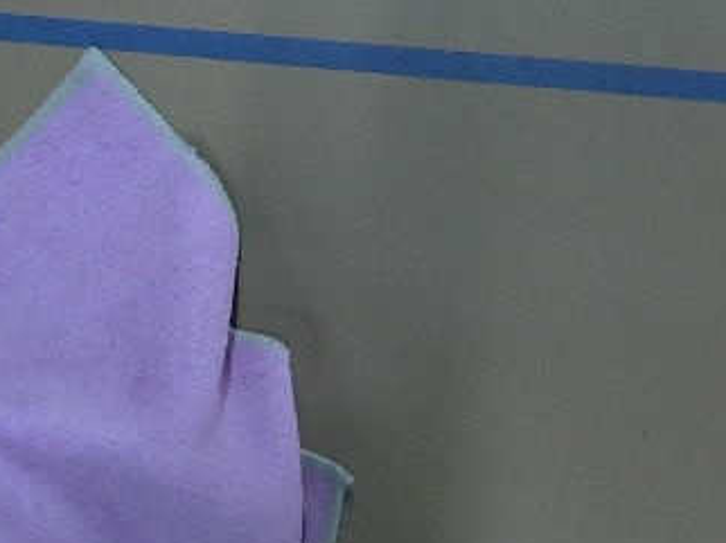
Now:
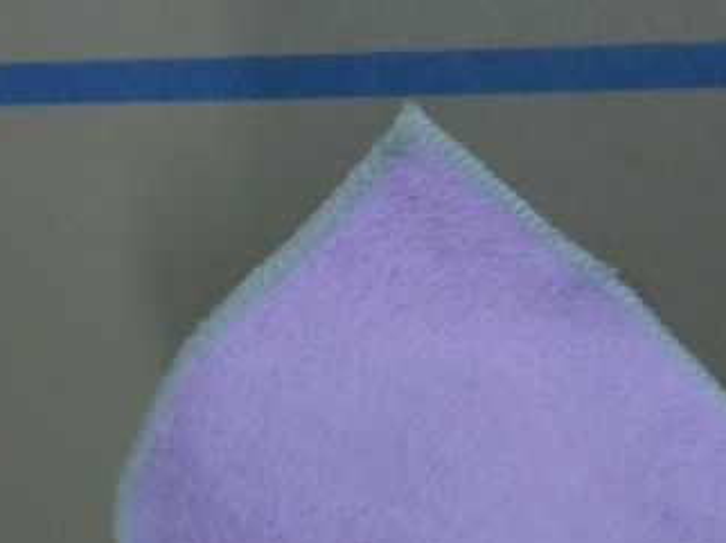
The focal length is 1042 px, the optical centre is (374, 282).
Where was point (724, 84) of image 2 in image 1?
[180, 55]
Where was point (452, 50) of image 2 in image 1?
[21, 16]
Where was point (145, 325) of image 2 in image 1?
out of view
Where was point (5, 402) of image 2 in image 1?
out of view
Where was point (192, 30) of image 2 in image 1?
out of view
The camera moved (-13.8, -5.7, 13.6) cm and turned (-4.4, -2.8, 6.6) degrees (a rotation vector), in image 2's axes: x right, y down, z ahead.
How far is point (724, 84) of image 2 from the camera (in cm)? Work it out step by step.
Match in image 1: (180, 55)
Lens distortion: small
Corrected for the turn = (180, 55) rotated by (4.4, 2.8, -6.6) degrees = (199, -7)
Parallax in x = 199 - 724 = -525 px
Pixels from centre = 199 - 374 = -175 px
Depth = (focal length · move right - pixels from centre · move ahead) / parallax = (1042 · (-13.8) - (-175) · 13.6) / (-525) = (-14379.6 - (-2380)) / (-525) = -11999.6 / (-525) = 22.9 cm
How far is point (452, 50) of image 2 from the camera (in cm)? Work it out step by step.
Match in image 1: (21, 16)
Lens distortion: small
Corrected for the turn = (21, 16) rotated by (4.4, 2.8, -6.6) degrees = (37, -26)
Parallax in x = 37 - 452 = -415 px
Pixels from centre = 37 - 374 = -337 px
Depth = (focal length · move right - pixels from centre · move ahead) / parallax = (1042 · (-13.8) - (-337) · 13.6) / (-415) = (-14379.6 - (-4583.2)) / (-415) = -9796.4 / (-415) = 23.6 cm
